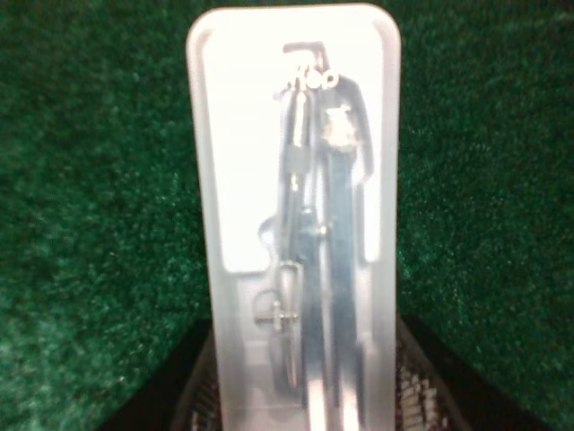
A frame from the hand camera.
In the depth comparison of the spot at pixel (500, 153) and the spot at pixel (116, 122), the closer one is the spot at pixel (116, 122).
Relative to the camera, the spot at pixel (552, 301) sits at a depth of 19 centimeters.
The straight-line distance between the spot at pixel (116, 122) and the spot at pixel (150, 328) is 6 centimeters.
The z-distance from the camera to the spot at pixel (402, 166) is 17 centimeters.
The spot at pixel (150, 328) is at a depth of 16 centimeters.
The spot at pixel (130, 27) appears at a camera distance of 15 centimeters.
